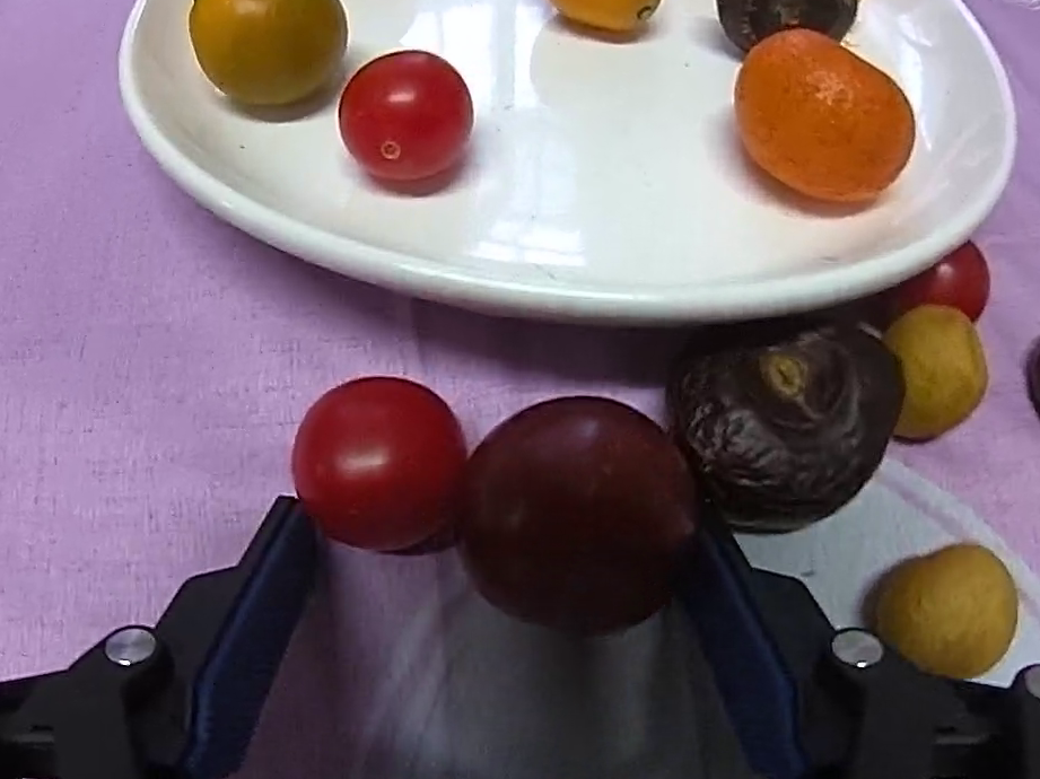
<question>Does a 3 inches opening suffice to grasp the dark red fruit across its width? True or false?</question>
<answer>true</answer>
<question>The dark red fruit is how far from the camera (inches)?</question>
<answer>4</answer>
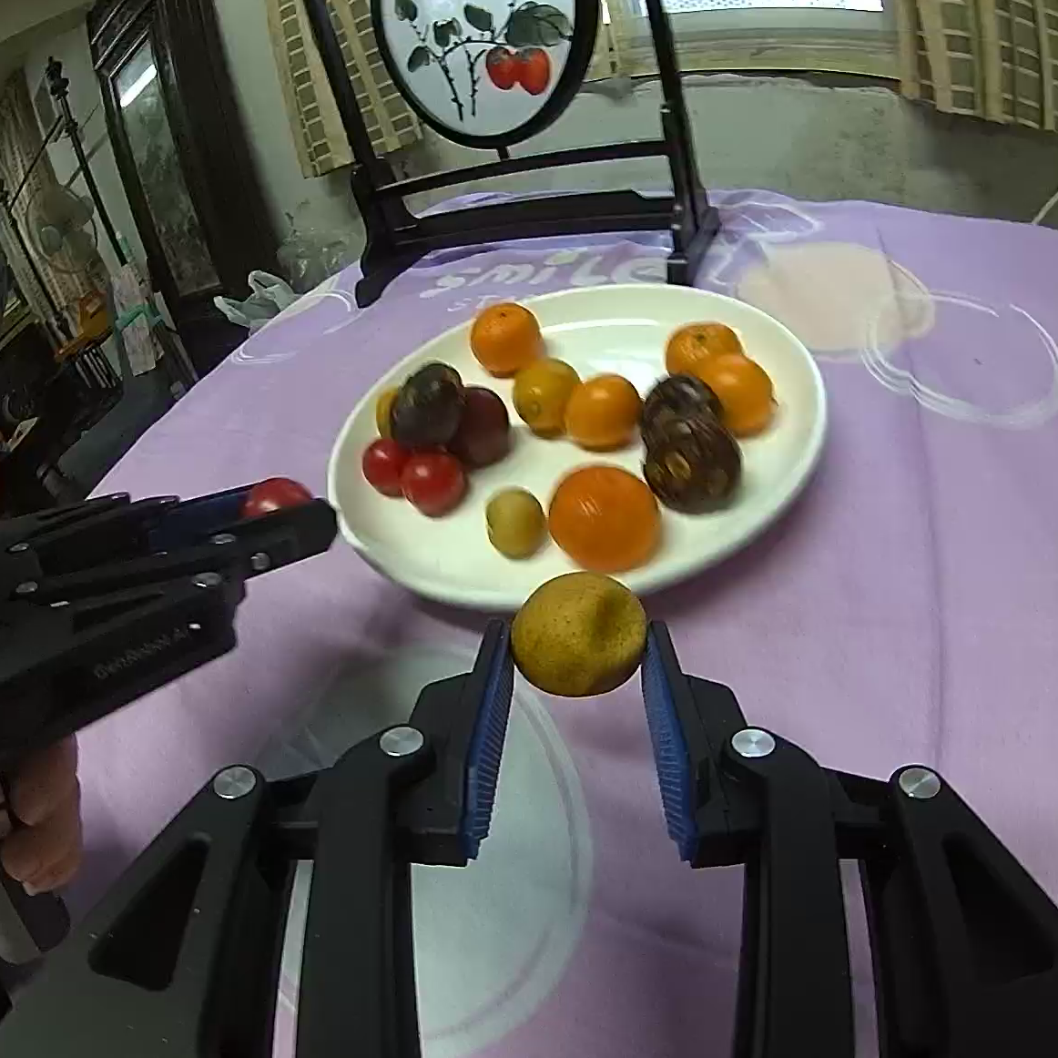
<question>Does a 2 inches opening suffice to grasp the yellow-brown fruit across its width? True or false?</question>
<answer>true</answer>
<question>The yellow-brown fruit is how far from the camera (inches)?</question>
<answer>4</answer>
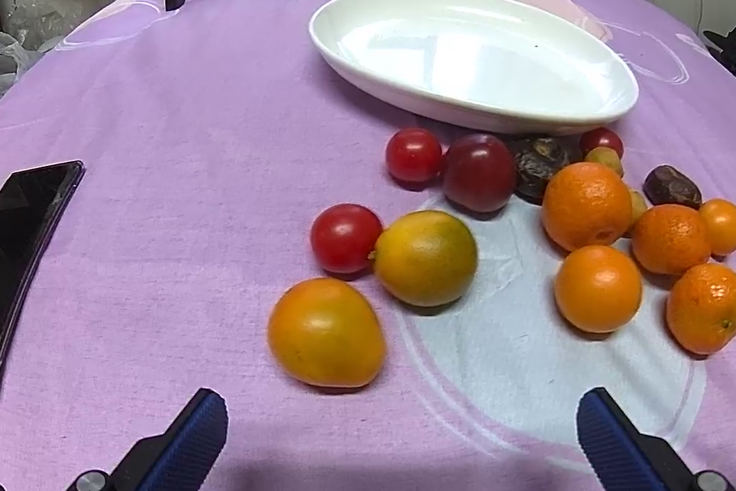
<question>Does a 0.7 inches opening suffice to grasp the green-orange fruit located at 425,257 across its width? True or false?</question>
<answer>false</answer>
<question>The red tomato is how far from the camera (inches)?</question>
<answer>7</answer>
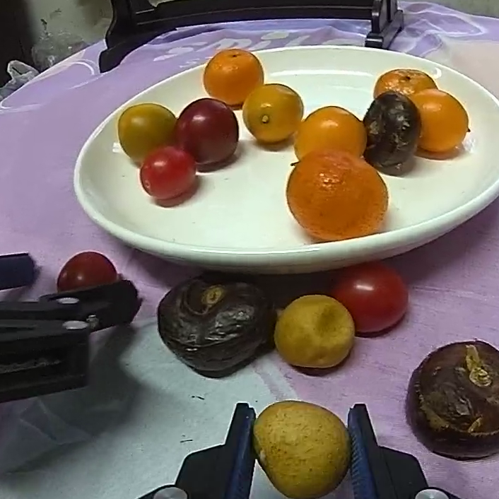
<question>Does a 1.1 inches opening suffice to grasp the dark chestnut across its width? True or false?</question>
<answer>false</answer>
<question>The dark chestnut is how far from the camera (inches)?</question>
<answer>6</answer>
